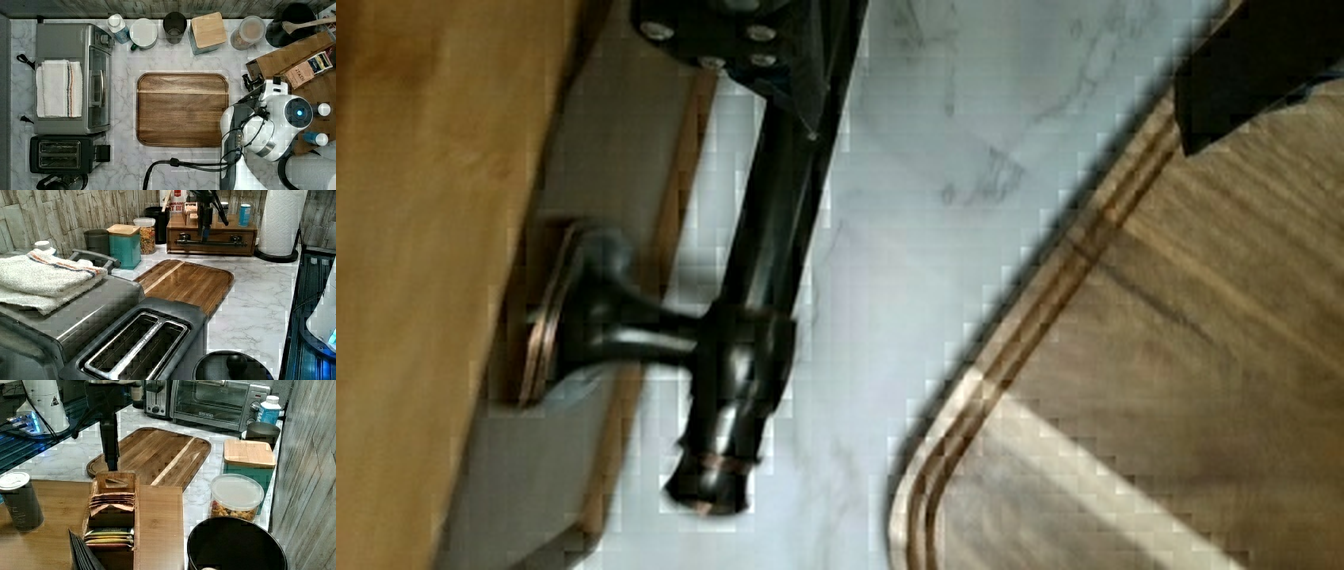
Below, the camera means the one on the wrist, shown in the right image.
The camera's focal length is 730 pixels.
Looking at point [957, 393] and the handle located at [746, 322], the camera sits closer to the handle located at [746, 322].
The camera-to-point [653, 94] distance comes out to 8.9 inches.
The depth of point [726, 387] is 7.6 inches.
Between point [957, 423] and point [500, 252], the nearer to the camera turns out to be point [500, 252].
